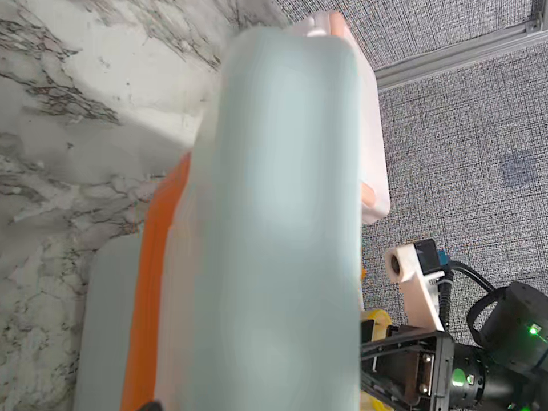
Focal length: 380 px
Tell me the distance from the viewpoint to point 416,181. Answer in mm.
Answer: Maybe 825 millimeters.
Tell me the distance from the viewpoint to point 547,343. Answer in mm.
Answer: Maybe 297 millimeters.
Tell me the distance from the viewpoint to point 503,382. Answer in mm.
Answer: Maybe 313 millimeters.
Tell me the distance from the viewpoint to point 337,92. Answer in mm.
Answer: Maybe 106 millimeters.
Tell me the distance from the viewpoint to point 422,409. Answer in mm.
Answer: Maybe 272 millimeters.
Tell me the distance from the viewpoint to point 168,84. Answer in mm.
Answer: Maybe 401 millimeters.
